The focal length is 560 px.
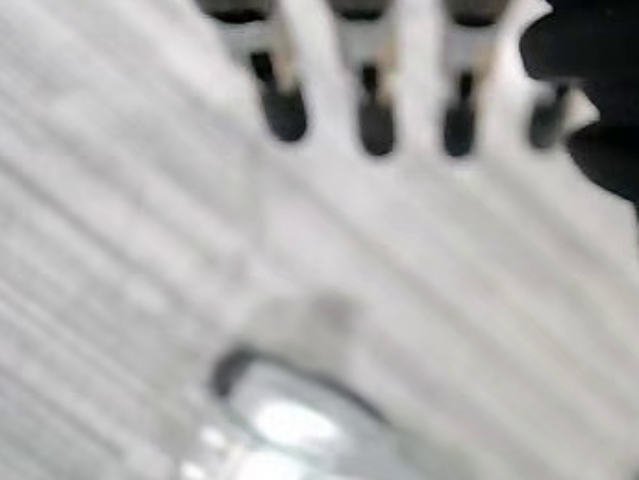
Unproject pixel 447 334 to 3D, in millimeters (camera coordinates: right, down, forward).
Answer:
(139, 102, 587)

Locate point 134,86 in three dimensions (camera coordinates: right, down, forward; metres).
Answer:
(-0.173, -0.146, 0.572)

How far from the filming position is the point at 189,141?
0.57m

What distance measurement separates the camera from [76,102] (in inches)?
22.02

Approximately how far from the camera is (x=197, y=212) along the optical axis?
0.56 metres

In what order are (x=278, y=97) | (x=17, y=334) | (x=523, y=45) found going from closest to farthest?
(x=523, y=45), (x=278, y=97), (x=17, y=334)

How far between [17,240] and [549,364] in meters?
0.54

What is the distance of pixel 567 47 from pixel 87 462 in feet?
1.77

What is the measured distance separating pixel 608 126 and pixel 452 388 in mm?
549

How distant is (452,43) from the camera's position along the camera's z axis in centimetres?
13.7

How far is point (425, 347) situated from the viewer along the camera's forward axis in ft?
1.90

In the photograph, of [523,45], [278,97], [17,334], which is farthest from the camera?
[17,334]

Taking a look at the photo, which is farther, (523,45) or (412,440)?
(412,440)

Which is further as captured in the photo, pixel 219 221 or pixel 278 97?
pixel 219 221

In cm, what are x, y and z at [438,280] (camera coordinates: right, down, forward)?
(13.1, 4.4, 59.9)

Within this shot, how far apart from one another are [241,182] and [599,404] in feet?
1.54

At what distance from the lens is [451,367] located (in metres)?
0.58

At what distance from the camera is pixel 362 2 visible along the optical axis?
0.11m

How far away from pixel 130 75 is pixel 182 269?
19.4cm

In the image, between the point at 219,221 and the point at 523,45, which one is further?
the point at 219,221

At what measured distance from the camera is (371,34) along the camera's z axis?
139 millimetres

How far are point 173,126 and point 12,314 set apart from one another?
21.7 centimetres

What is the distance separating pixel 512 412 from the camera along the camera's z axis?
0.58 metres
